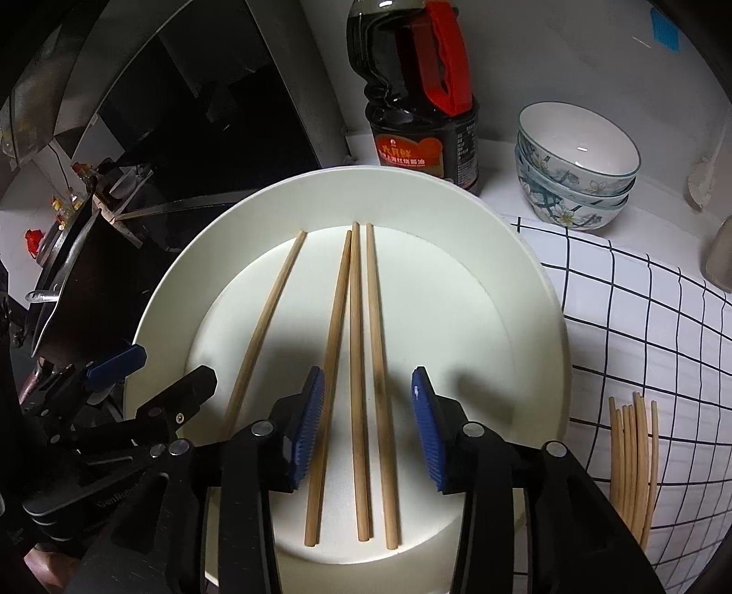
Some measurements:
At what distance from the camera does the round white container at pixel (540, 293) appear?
Around 4.7 inches.
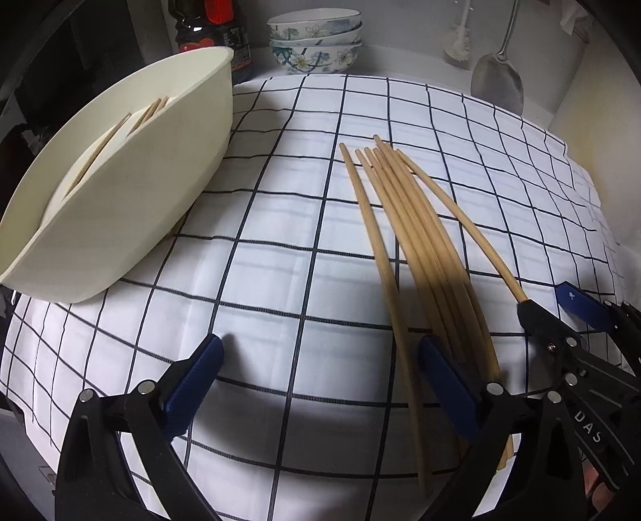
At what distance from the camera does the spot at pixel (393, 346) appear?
Around 4.5 inches.
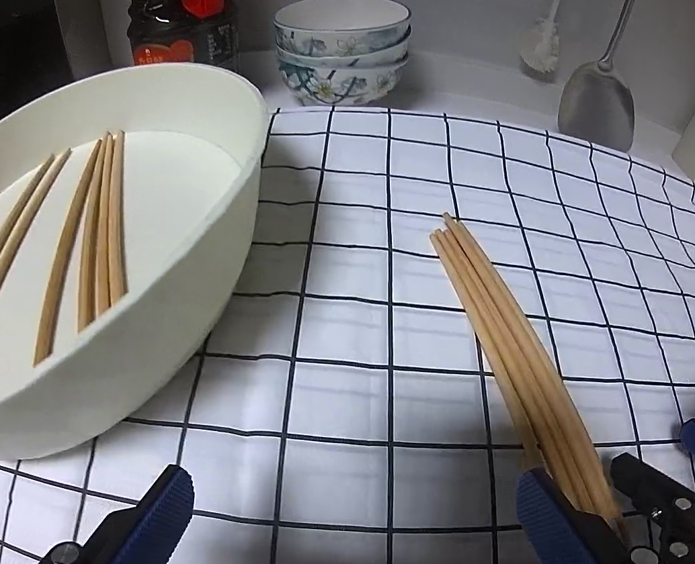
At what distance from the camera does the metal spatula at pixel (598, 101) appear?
Around 12.7 inches.
